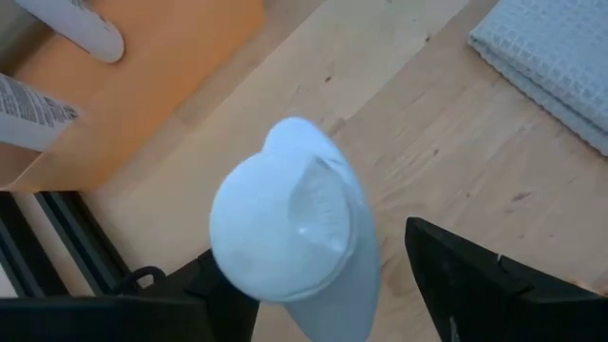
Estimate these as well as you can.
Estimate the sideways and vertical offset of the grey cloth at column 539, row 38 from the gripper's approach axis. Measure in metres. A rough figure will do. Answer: Right by 0.15m, up by 0.07m.
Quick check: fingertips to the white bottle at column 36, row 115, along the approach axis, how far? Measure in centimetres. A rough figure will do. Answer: Roughly 13cm.
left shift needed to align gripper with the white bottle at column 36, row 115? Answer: Yes.
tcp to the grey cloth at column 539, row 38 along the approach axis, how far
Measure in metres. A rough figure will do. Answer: Roughly 0.13m.
